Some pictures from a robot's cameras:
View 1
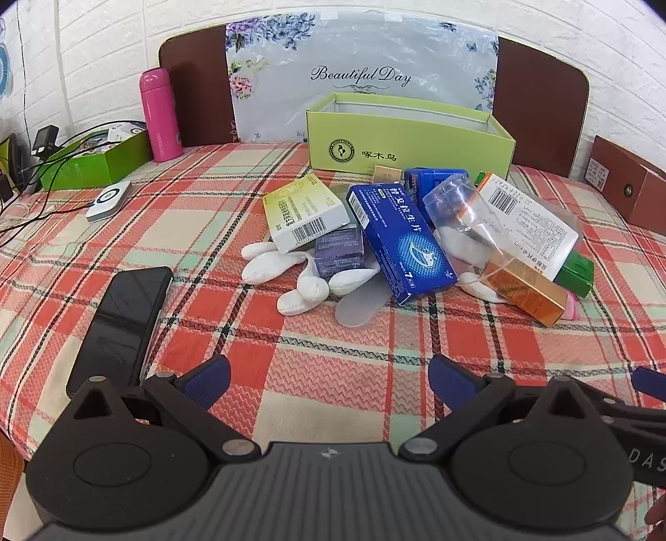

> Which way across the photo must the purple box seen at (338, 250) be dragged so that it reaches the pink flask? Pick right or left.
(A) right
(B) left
B
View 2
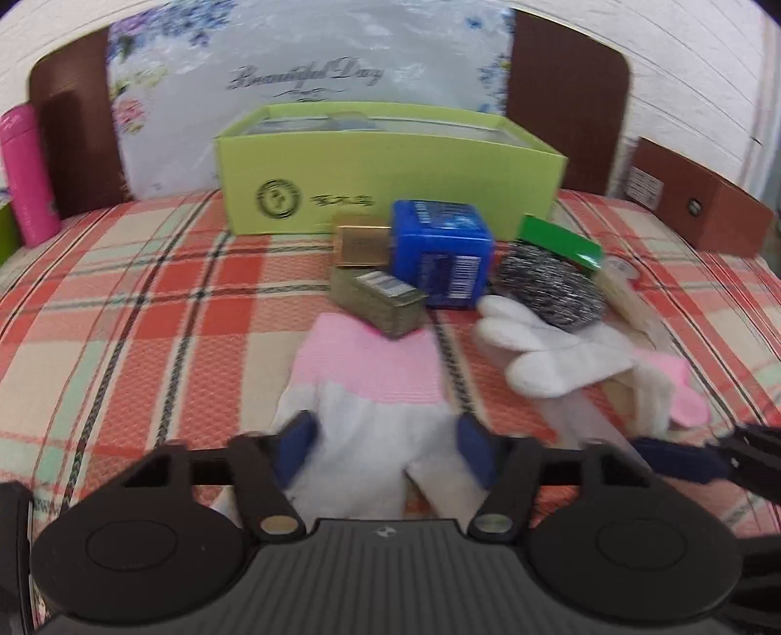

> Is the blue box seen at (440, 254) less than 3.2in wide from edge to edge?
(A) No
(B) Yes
B
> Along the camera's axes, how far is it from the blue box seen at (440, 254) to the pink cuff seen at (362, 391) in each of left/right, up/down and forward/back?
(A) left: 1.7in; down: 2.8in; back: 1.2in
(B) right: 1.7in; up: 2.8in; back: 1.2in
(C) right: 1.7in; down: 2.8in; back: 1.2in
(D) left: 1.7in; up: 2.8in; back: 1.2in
A
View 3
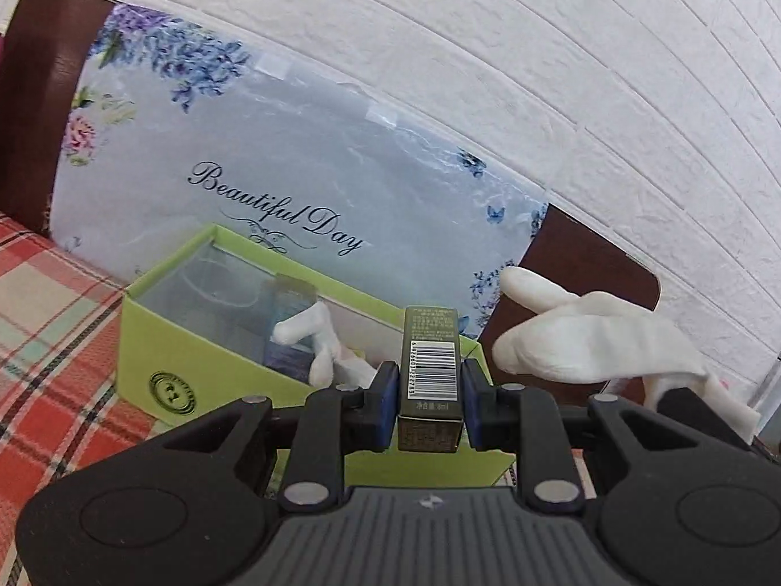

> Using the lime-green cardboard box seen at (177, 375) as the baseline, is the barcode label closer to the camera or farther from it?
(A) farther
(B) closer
B
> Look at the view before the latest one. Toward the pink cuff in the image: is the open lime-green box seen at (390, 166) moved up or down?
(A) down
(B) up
A
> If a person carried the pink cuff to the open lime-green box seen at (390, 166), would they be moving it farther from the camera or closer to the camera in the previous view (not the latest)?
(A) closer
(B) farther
B
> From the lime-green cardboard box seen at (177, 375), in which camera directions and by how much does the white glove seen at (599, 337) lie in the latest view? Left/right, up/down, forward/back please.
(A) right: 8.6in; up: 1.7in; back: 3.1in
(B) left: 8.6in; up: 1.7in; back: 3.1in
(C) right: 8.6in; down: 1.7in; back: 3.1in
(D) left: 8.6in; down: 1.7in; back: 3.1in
A
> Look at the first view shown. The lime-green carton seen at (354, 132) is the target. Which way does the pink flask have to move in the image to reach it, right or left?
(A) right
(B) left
A
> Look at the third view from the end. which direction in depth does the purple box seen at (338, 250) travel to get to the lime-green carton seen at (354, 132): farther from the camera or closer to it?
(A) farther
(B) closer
A
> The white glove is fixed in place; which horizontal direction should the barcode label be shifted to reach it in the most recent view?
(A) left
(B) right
B
